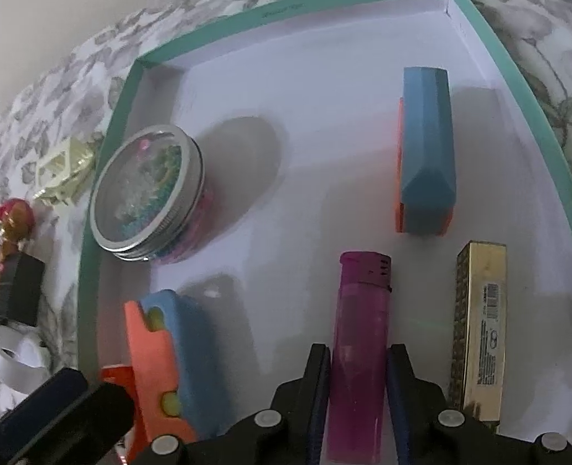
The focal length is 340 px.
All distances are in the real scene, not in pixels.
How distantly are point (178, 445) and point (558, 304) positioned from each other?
0.146m

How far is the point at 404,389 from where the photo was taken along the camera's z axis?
8.4cm

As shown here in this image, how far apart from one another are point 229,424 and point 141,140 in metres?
0.148

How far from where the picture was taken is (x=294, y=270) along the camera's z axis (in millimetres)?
148

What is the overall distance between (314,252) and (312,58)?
128 millimetres

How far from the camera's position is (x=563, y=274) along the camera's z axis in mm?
108

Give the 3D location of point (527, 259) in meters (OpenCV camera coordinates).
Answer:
(0.100, 0.010, 0.117)

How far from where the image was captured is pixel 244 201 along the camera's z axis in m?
0.170

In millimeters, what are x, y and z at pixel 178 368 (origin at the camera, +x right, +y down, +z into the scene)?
(-46, 54, 128)

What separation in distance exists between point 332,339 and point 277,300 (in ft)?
0.098

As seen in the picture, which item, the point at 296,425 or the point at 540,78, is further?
the point at 540,78

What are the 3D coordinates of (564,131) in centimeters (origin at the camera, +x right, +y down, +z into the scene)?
(14.5, -6.0, 13.2)

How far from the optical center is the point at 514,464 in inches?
1.99

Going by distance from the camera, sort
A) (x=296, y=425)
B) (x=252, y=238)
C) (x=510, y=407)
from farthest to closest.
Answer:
1. (x=252, y=238)
2. (x=510, y=407)
3. (x=296, y=425)

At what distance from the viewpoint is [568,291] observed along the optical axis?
0.105m

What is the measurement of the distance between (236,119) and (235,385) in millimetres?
144

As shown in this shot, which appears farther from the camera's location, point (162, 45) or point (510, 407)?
point (162, 45)

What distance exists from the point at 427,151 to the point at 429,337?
0.233 feet

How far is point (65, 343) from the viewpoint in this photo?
18.7 centimetres

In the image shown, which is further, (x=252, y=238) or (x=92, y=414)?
(x=252, y=238)

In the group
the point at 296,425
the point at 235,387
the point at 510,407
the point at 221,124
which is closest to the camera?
the point at 296,425

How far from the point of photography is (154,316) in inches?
5.57

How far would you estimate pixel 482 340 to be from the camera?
0.312ft
